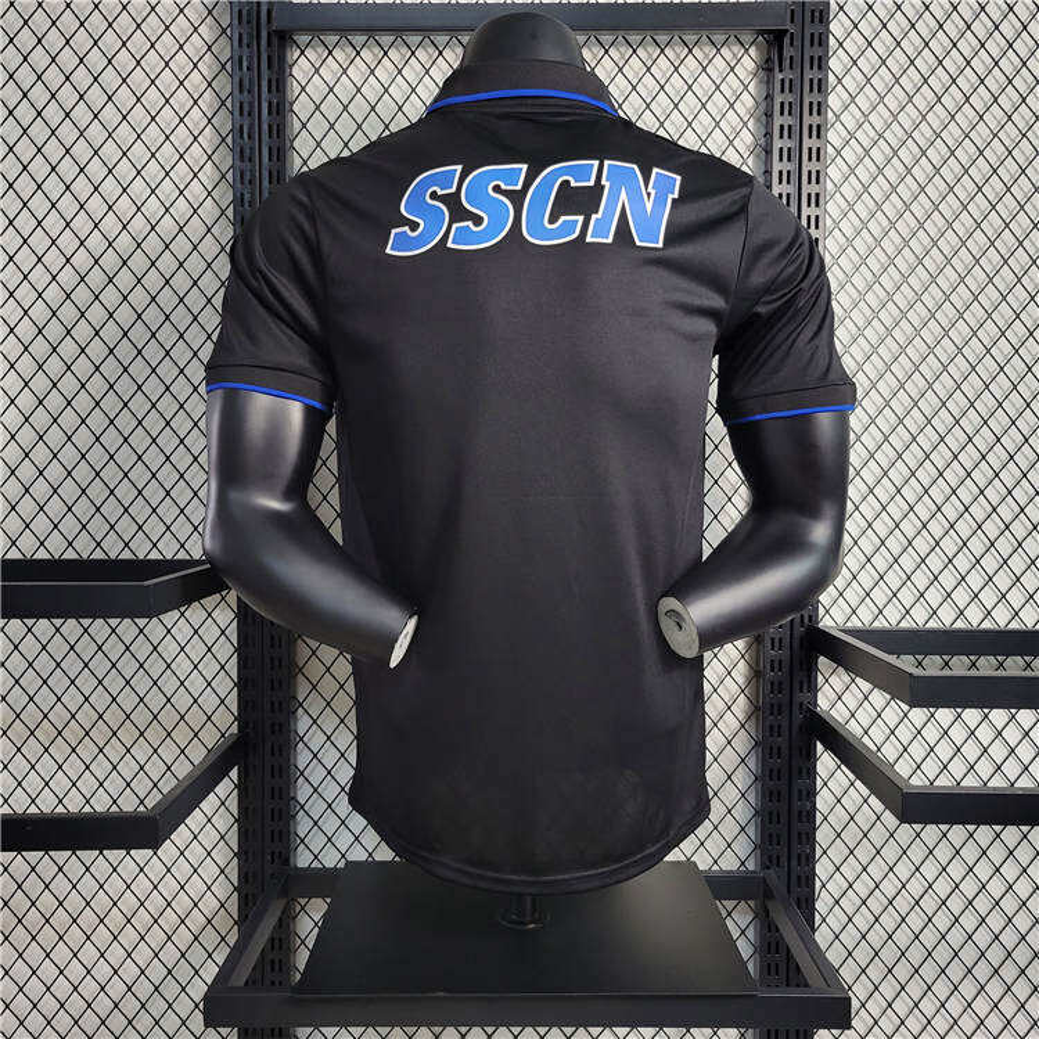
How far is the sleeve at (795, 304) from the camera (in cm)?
99.0
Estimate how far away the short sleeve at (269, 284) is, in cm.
100.0
